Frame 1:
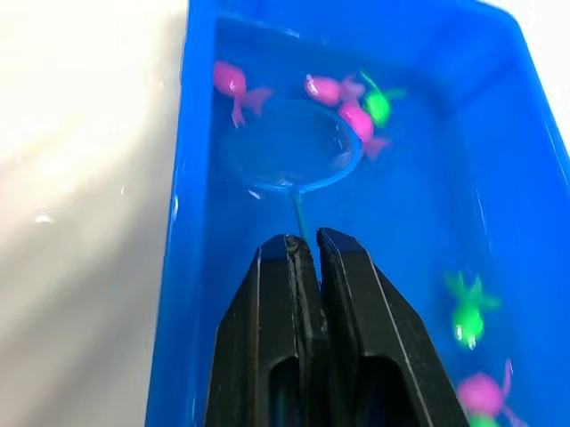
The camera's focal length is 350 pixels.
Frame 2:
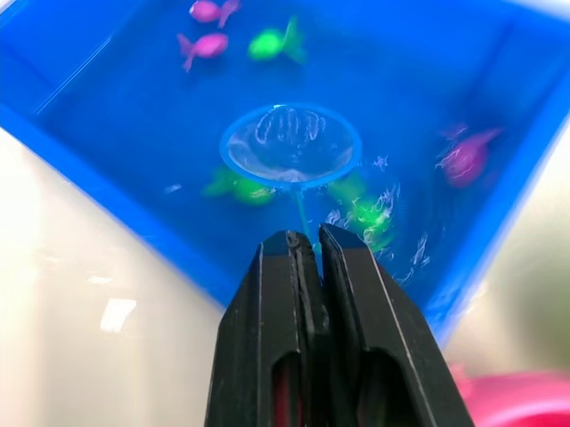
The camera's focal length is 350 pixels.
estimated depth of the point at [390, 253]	0.17 metres
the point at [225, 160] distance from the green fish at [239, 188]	0.02 metres
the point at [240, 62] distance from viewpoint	0.23 metres
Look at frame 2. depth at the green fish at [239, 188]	0.20 metres
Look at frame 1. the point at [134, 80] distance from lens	0.18 metres
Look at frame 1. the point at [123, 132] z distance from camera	0.17 metres
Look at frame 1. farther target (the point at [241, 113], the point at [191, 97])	the point at [241, 113]
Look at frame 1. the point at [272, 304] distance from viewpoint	0.06 metres
